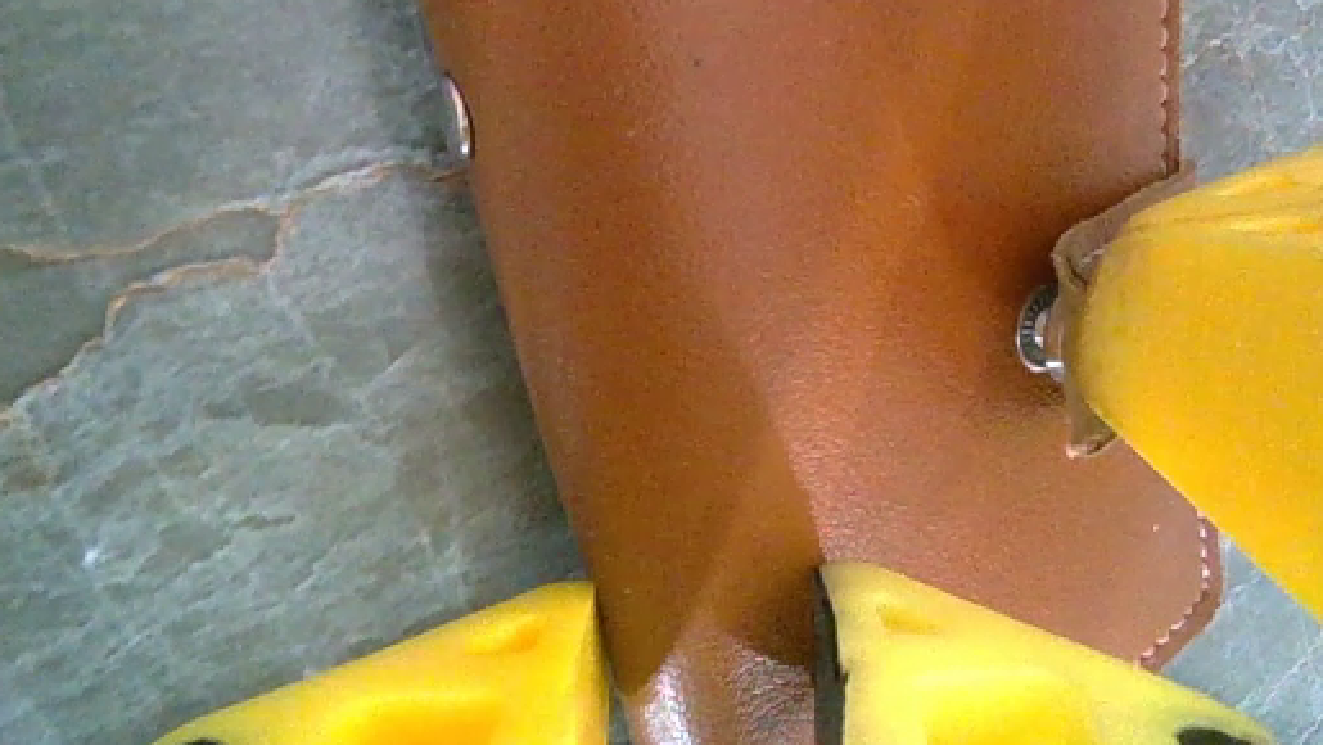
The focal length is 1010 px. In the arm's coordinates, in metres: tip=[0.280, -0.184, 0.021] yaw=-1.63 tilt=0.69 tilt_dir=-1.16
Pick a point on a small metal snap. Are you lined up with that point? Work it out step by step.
Small metal snap: pixel (1033, 324)
Going straight down, the gripper lands at: (722, 620)
Error right in the picture ≈ 0.033 m
Error up in the picture ≈ 0.024 m
Picture right, in the arm's axes = (cos(yaw), sin(yaw)) = (cos(-1.63), sin(-1.63)) = (-0.059, -0.998)
Picture up, in the arm's axes = (-sin(yaw), cos(yaw)) = (0.998, -0.059)
Move = error right × picture right + error up × picture up = 0.033 × (-0.059, -0.998) + 0.024 × (0.998, -0.059) = (0.022, -0.034) m
Goal = tip + move = (0.280, -0.184) + (0.022, -0.034) = (0.302, -0.218) m
Distance to move = √(0.022² + (-0.034)²) = 0.040 m
Lined up (within 0.02 m)? 0.040 ≥ 0.02, so no
